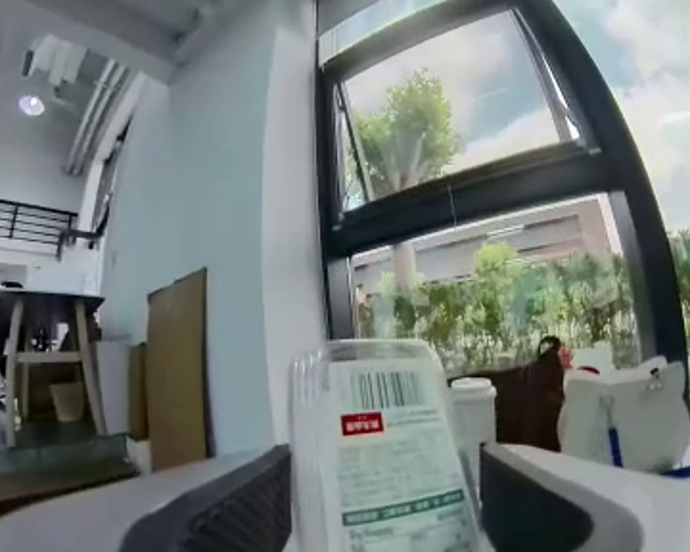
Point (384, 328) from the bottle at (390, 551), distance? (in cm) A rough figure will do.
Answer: around 94cm
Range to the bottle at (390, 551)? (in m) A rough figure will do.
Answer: around 0.08m
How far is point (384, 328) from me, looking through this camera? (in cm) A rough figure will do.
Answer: around 101cm
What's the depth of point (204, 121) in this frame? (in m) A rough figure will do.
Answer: around 1.23m
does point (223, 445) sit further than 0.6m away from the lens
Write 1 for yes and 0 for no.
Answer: 1
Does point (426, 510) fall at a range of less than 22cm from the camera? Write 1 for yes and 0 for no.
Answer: 1
